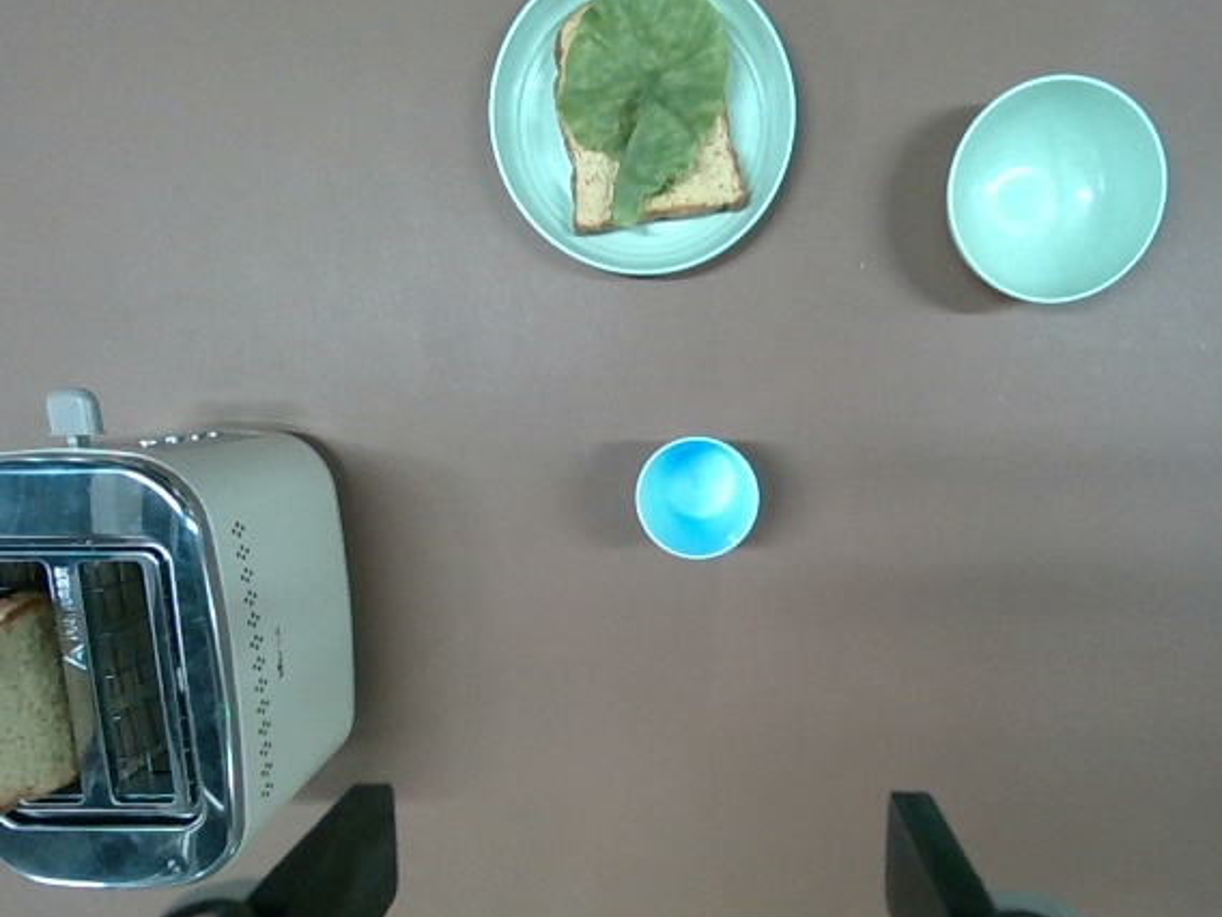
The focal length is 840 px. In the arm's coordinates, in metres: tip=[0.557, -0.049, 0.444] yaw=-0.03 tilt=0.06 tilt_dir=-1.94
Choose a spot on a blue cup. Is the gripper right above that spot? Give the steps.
Blue cup: at (695, 489)
Where the gripper would land: (692, 525)
Gap right in the image ≈ 0.002 m
Gap up in the image ≈ 0.024 m
Image right, in the arm's axes = (cos(yaw), sin(yaw)) = (cos(-0.03), sin(-0.03)) = (1.000, -0.030)
Image up, in the arm's axes = (-sin(yaw), cos(yaw)) = (0.030, 1.000)
Move = gap right × image right + gap up × image up = 0.002 × (1.000, -0.030) + 0.024 × (0.030, 1.000) = (0.003, 0.024) m
New position = tip + move = (0.557, -0.049) + (0.003, 0.024) = (0.560, -0.025) m
Distance to move = √(0.003² + 0.024²) = 0.024 m
Lined up (within 0.02 m)? 0.024 ≥ 0.02, so no
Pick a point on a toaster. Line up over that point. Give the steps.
Toaster: at (183, 554)
Where the gripper would land: (692, 525)
Gap right in the image ≈ -0.263 m
Gap up in the image ≈ 0.012 m, after correcting for the viewing angle (in raw pixels, the point is below the landing spot)
Image right, in the arm's axes = (cos(yaw), sin(yaw)) = (cos(-0.03), sin(-0.03)) = (1.000, -0.030)
Image up, in the arm's axes = (-sin(yaw), cos(yaw)) = (0.030, 1.000)
Move = gap right × image right + gap up × image up = -0.263 × (1.000, -0.030) + 0.012 × (0.030, 1.000) = (-0.263, 0.020) m
New position = tip + move = (0.557, -0.049) + (-0.263, 0.020) = (0.294, -0.029) m
Distance to move = √((-0.263)² + 0.020²) = 0.264 m
Lined up before the move (within 0.02 m)? 0.264 ≥ 0.02, so no
